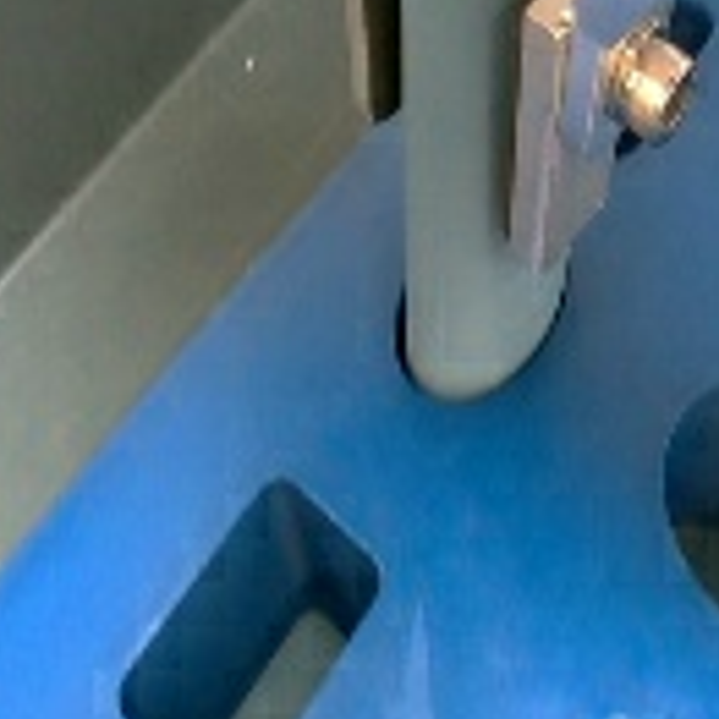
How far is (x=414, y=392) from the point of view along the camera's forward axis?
167mm

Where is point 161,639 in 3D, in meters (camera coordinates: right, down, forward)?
(-0.034, 0.036, 0.153)

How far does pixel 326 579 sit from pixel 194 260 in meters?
0.103

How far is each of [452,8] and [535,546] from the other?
0.241ft

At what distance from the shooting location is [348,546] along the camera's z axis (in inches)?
6.24

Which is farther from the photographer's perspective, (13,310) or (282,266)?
(13,310)

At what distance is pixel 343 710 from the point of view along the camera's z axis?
0.464 ft

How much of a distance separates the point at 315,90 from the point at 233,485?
145 millimetres

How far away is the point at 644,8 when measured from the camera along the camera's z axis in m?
0.100

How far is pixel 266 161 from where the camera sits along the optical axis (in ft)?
0.879

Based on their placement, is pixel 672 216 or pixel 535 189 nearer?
pixel 535 189

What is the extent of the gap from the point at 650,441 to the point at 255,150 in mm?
155

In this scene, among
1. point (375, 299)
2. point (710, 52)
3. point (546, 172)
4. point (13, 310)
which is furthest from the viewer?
point (13, 310)

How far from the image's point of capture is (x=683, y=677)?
0.451 feet

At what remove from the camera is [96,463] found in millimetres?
167

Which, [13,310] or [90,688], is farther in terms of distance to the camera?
[13,310]

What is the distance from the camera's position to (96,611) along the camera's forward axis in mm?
154

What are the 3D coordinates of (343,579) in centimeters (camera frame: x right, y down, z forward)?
(-0.3, 3.2, 16.9)

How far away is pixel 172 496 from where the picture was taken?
0.532 ft

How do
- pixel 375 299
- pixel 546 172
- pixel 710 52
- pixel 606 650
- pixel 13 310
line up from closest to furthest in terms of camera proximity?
pixel 546 172 → pixel 606 650 → pixel 375 299 → pixel 710 52 → pixel 13 310

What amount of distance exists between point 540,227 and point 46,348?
162 mm

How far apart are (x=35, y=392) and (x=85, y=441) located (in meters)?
0.020

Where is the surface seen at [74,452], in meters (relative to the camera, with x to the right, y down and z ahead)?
(-0.073, 0.018, 0.228)
